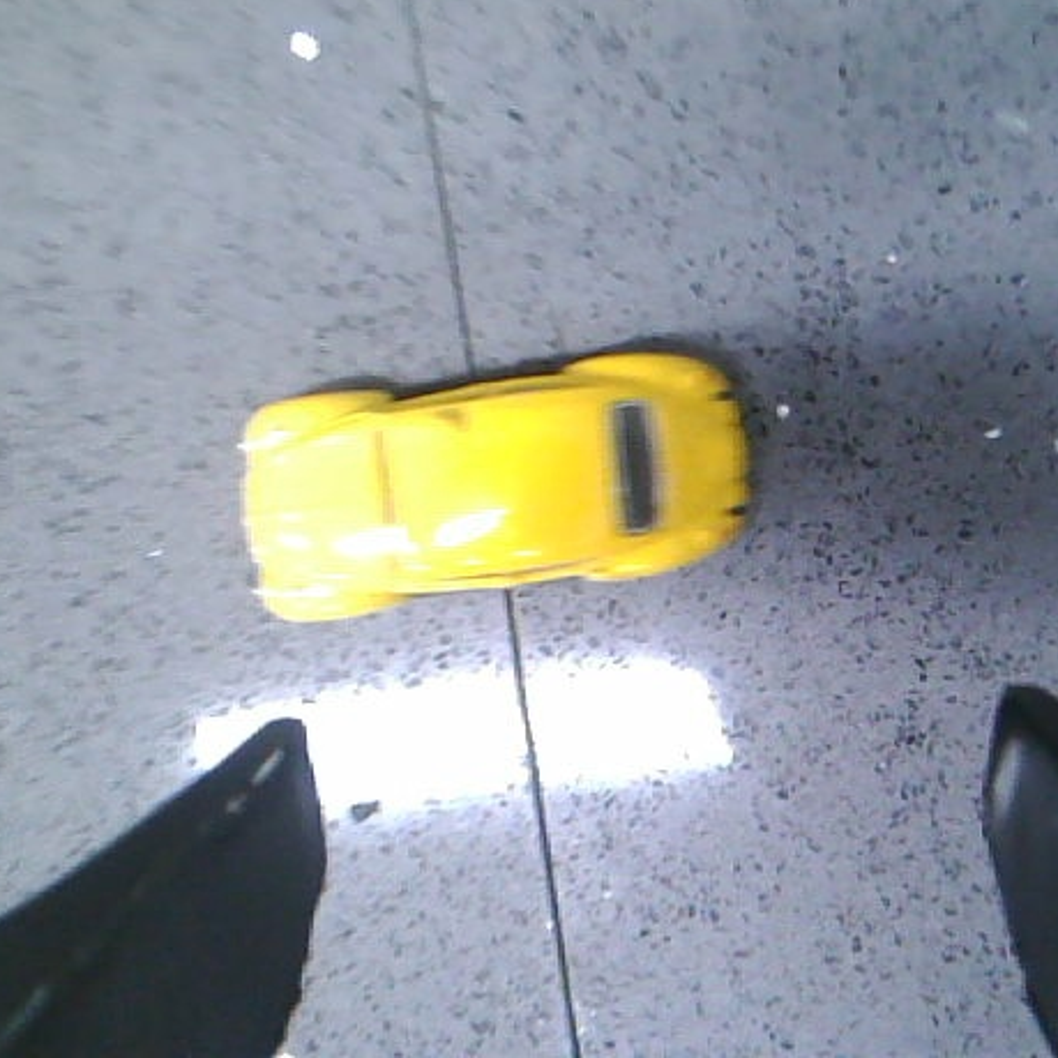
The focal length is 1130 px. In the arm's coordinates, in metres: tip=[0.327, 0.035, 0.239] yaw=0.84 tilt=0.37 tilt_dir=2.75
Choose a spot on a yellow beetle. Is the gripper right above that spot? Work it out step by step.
Yellow beetle: at (602, 469)
Going straight down, the gripper lands at: (745, 612)
Error right in the image ≈ -0.025 m
Error up in the image ≈ 0.033 m
Image right, in the arm's axes = (cos(yaw), sin(yaw)) = (cos(0.84), sin(0.84)) = (0.667, 0.745)
Image up, in the arm's axes = (-sin(yaw), cos(yaw)) = (-0.745, 0.667)
Move = error right × image right + error up × image up = -0.025 × (0.667, 0.745) + 0.033 × (-0.745, 0.667) = (-0.041, 0.003) m
Goal = tip + move = (0.327, 0.035) + (-0.041, 0.003) = (0.286, 0.038) m
Distance to move = √((-0.041)² + 0.003²) = 0.041 m
Lined up (within 0.02 m)? 0.041 ≥ 0.02, so no
